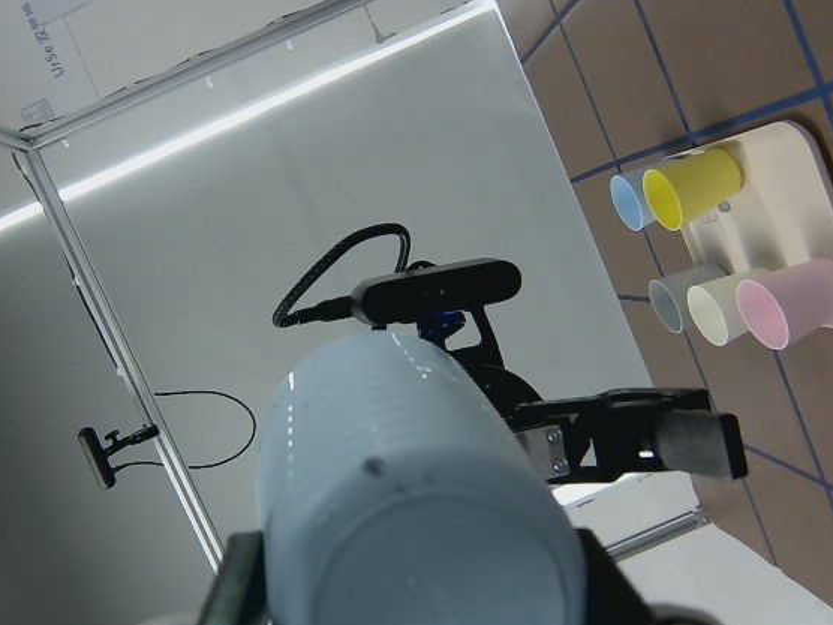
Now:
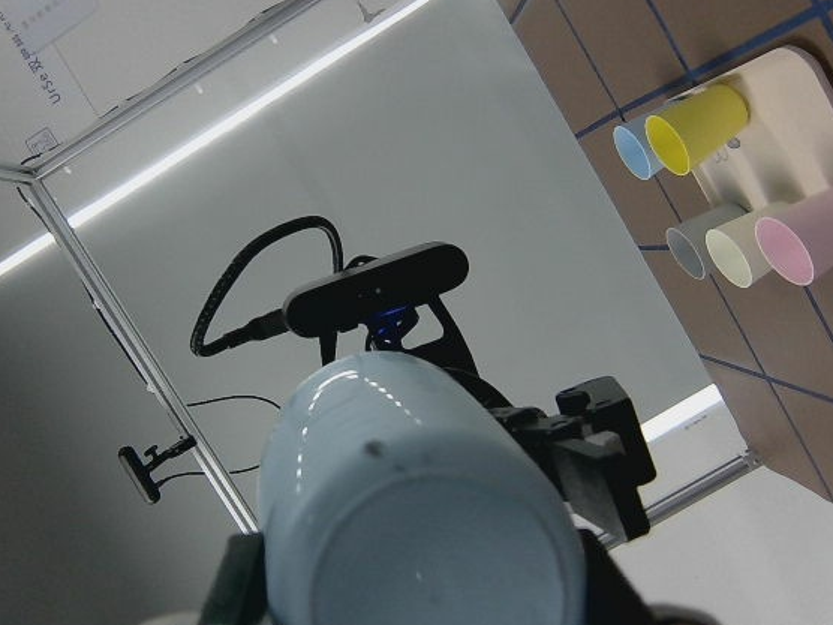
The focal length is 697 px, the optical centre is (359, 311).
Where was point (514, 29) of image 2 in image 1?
[524, 69]
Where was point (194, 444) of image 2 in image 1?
[156, 433]
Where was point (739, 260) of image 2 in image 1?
[717, 318]
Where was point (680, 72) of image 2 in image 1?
[681, 132]
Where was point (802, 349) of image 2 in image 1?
[764, 413]
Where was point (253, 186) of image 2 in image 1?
[246, 187]
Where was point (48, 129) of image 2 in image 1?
[46, 102]
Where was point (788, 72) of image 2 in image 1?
[786, 146]
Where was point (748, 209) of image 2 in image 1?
[729, 271]
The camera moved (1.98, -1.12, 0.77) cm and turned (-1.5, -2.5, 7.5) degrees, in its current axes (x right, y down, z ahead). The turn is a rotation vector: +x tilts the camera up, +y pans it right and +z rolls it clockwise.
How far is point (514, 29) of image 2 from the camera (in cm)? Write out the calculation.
Match in image 1: (524, 69)
Lens distortion: small
Corrected for the turn = (524, 69) rotated by (1.5, 2.5, -7.5) degrees = (523, 24)
Shift in x = 523 - 514 = 9 px, too small to triangulate
Estimated depth ≈ 125.7 cm
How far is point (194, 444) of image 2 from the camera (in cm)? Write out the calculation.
Match in image 1: (156, 433)
Lens distortion: small
Corrected for the turn = (156, 433) rotated by (1.5, 2.5, -7.5) degrees = (205, 436)
Shift in x = 205 - 194 = 11 px
Pixels from centre = 205 - 359 = -154 px
Depth = (focal length * move right - pixels from centre * move ahead) / shift = (697 * 1.98 - (-154) * 0.77) / 11 = (1380.06 - (-118.58)) / 11 = 1498.64 / 11 = 136.2 cm
